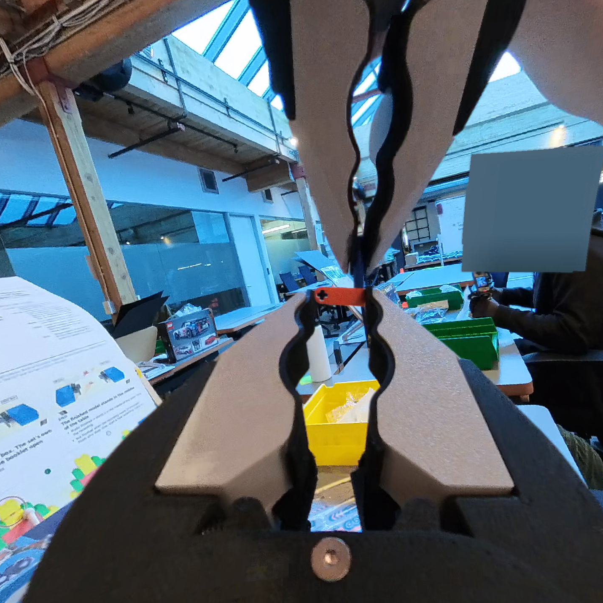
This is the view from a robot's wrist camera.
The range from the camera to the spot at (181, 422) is 0.08m.
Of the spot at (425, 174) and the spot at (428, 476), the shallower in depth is the spot at (428, 476).
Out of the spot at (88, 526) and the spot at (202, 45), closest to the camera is the spot at (88, 526).
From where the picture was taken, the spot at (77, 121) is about 3.18m away.
